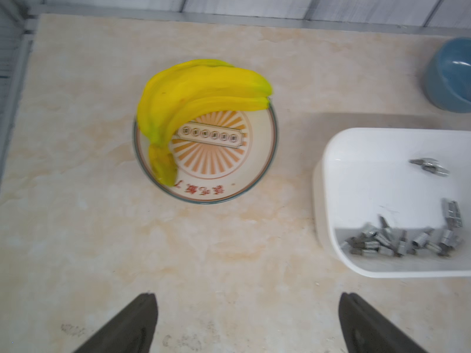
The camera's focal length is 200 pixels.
### Going 13 cm along the direction the fingers point: short of the plate near (258,171) still? (Y/N)
Y

### Is the plate near (258,171) leftwards compared to the claw? (Y/N)
N

